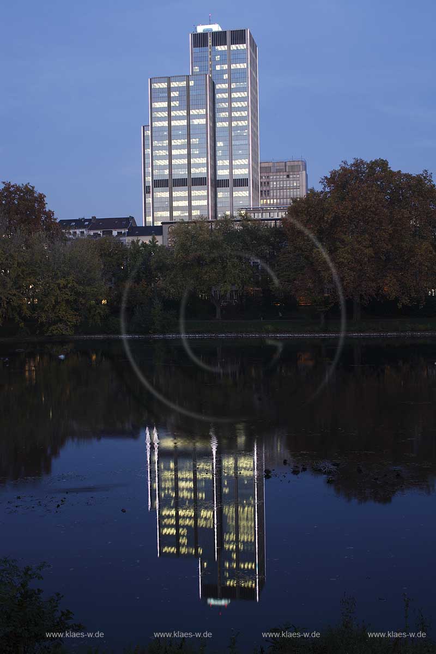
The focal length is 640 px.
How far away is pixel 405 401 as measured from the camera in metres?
20.9

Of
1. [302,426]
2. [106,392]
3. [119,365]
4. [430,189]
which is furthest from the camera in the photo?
[430,189]

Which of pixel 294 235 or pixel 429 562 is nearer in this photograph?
pixel 429 562

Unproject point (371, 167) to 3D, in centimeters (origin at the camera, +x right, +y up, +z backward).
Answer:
(1502, 1560, -6266)

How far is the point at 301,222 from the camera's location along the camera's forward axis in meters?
63.7

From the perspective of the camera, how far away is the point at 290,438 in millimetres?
15672

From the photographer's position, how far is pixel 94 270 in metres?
65.6

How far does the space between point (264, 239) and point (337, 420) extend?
63.3 meters

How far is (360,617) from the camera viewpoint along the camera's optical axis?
281 inches

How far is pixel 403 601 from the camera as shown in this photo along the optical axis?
7.49 meters

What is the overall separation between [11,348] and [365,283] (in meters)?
31.7

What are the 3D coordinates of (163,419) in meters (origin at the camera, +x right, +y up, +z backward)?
(-1.59, -2.69, -18.61)

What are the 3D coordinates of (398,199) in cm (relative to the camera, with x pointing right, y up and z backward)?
(1742, 1236, -6191)

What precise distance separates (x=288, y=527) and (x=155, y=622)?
317cm

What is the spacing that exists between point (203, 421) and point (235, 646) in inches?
457

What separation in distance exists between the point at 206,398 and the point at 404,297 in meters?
43.4

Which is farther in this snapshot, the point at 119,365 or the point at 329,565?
the point at 119,365

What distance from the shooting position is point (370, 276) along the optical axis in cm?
5853

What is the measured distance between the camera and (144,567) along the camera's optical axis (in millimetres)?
8578

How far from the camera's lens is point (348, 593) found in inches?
305

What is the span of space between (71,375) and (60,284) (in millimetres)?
32289

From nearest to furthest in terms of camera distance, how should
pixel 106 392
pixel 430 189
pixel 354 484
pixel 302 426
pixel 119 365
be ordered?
pixel 354 484
pixel 302 426
pixel 106 392
pixel 119 365
pixel 430 189

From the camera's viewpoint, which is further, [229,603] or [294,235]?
[294,235]
